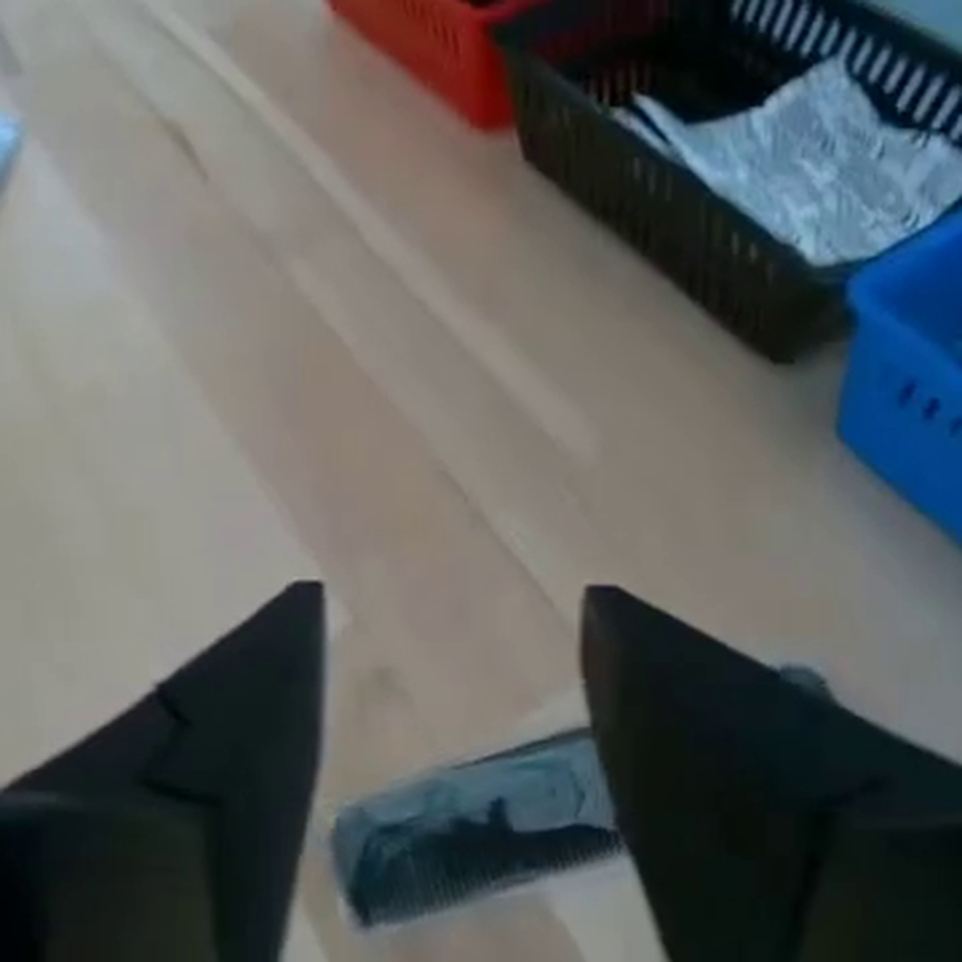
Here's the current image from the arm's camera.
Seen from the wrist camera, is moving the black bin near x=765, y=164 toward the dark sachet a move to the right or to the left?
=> left
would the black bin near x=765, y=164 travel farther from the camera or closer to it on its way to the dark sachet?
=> closer
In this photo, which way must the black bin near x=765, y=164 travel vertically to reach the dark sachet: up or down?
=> down
